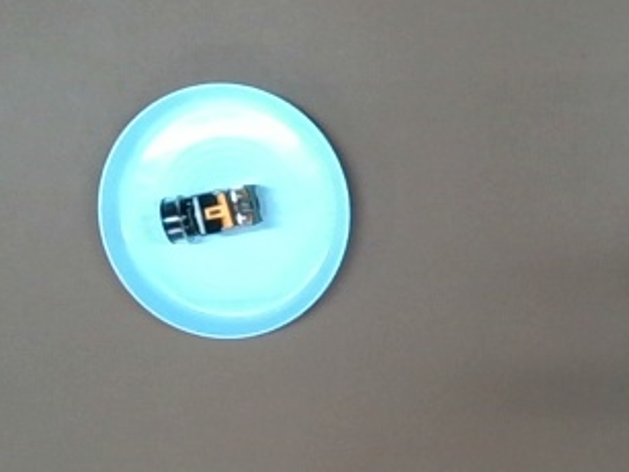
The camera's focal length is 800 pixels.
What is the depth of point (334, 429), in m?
0.625
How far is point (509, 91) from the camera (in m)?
0.577
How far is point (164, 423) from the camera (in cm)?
62.6
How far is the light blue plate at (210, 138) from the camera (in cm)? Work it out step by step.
Real span: about 18.4 cm
Opposite edges: (224, 85), (224, 337)
Apparent span = 337 - 85 = 252 px
Depth = focal length * real span / apparent span = 800 * 18.4 / 252 = 58.4 cm
